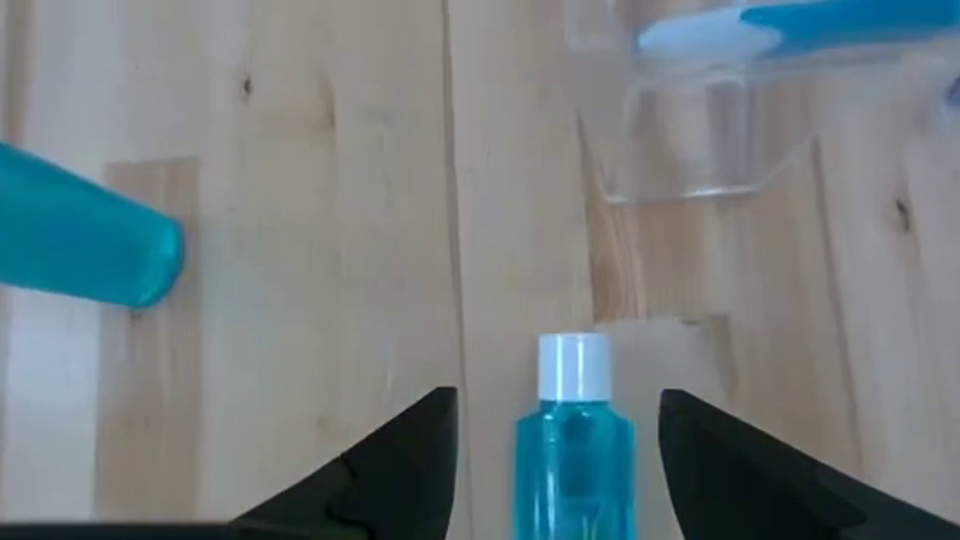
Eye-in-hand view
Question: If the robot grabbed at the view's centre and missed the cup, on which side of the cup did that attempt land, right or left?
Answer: left

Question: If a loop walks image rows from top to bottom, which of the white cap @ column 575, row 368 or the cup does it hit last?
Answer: the white cap

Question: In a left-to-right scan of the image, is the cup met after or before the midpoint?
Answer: after

